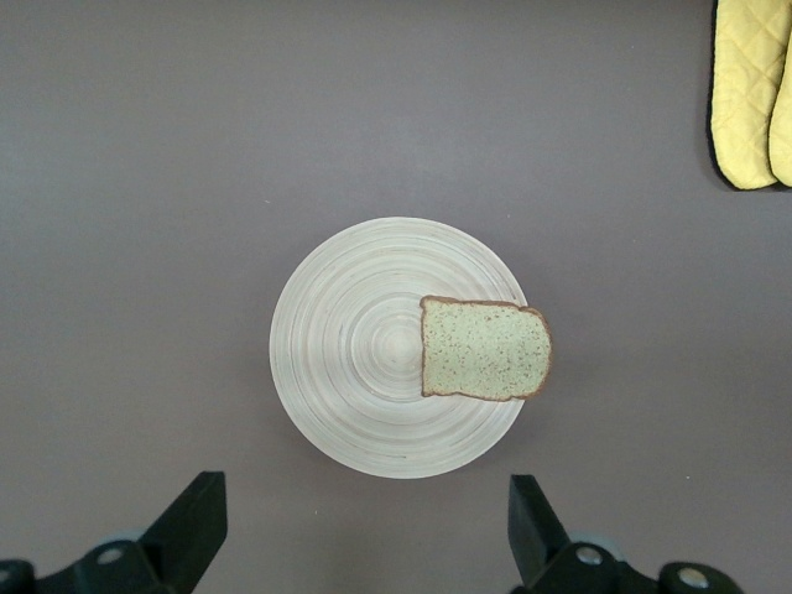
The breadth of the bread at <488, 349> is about 5.4 in.
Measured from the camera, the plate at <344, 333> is 22.2 in away.
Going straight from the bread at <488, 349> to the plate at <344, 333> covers 6.6 in.
